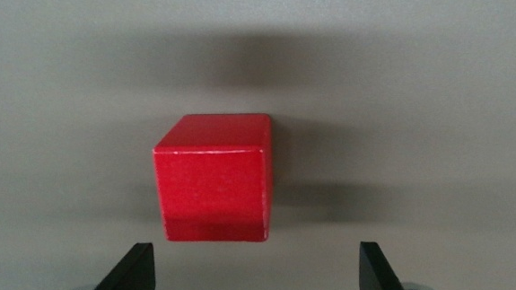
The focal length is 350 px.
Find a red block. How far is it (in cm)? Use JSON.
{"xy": [214, 160], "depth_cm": 15.2}
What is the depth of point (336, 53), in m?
0.18
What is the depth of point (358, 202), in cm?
21.1
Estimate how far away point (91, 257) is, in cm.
22.4
